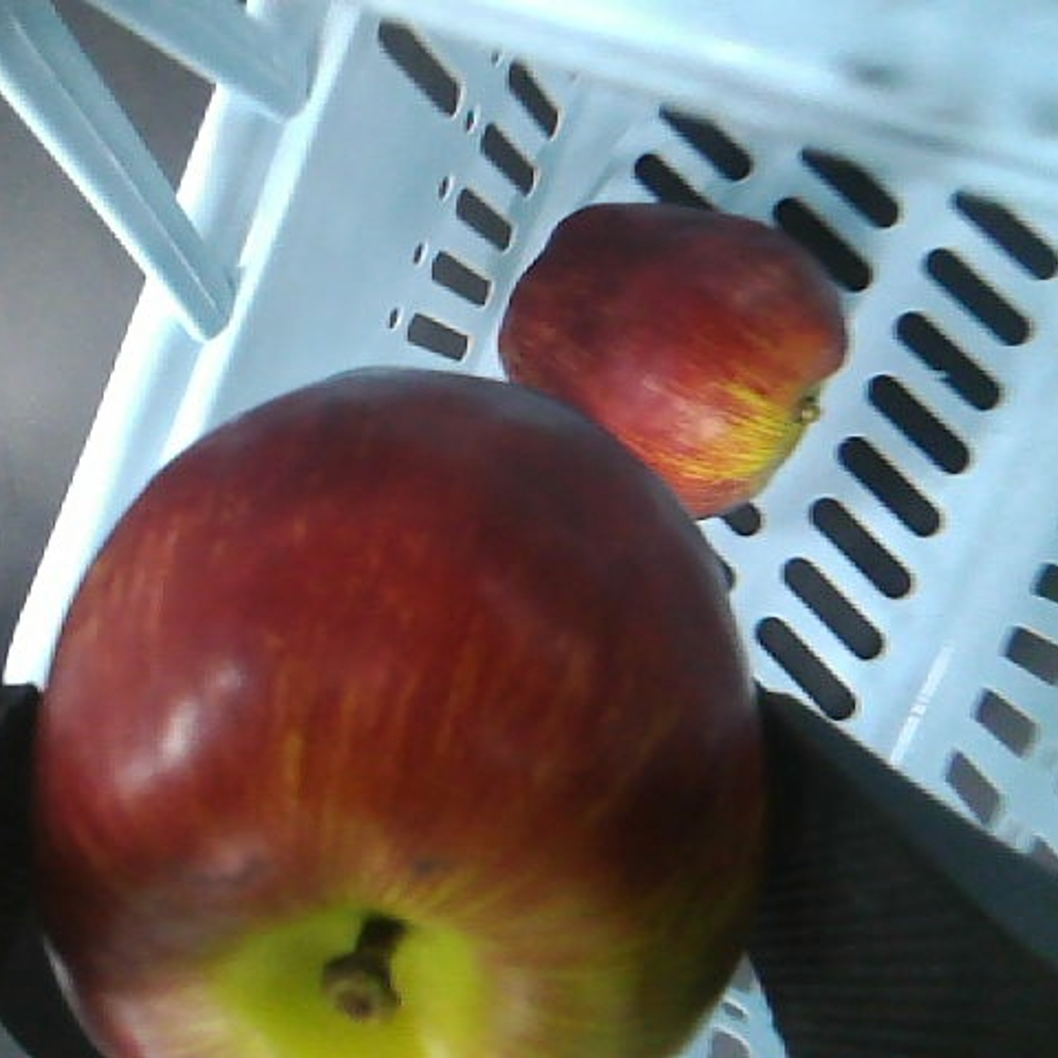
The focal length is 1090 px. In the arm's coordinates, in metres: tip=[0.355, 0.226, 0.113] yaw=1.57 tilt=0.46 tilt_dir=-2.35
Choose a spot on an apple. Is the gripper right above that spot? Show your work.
Apple: at (400, 770)
Going straight down, the gripper lands at: (409, 775)
Gap right in the picture ~ 0.010 m
Gap up in the picture ~ 0.011 m
Picture right, in the arm's axes = (cos(yaw), sin(yaw)) = (cos(1.57), sin(1.57)) = (0.001, 1.000)
Picture up, in the arm's axes = (-sin(yaw), cos(yaw)) = (-1.000, 0.001)
Move = gap right * picture right + gap up * picture up = 0.010 * (0.001, 1.000) + 0.011 * (-1.000, 0.001) = (-0.011, 0.010) m
Goal = tip + move = (0.355, 0.226) + (-0.011, 0.010) = (0.344, 0.236) m
Distance to move = sqrt((-0.011)**2 + 0.010**2) = 0.015 m
Lined up (within 0.02 m)? 0.015 < 0.02, so yes
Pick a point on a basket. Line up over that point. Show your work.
Basket: at (393, 153)
Going straight down, the gripper lands at: (409, 775)
Gap right in the picture ~ -0.040 m
Gap up in the picture ~ 0.098 m
Picture right, in the arm's axes = (cos(yaw), sin(yaw)) = (cos(1.57), sin(1.57)) = (0.001, 1.000)
Picture up, in the arm's axes = (-sin(yaw), cos(yaw)) = (-1.000, 0.001)
Move = gap right * picture right + gap up * picture up = -0.040 * (0.001, 1.000) + 0.098 * (-1.000, 0.001) = (-0.098, -0.040) m
Goal = tip + move = (0.355, 0.226) + (-0.098, -0.040) = (0.257, 0.186) m
Distance to move = sqrt((-0.098)**2 + (-0.040)**2) = 0.106 m
Lined up before moving (within 0.02 m)? 0.106 >= 0.02, so no
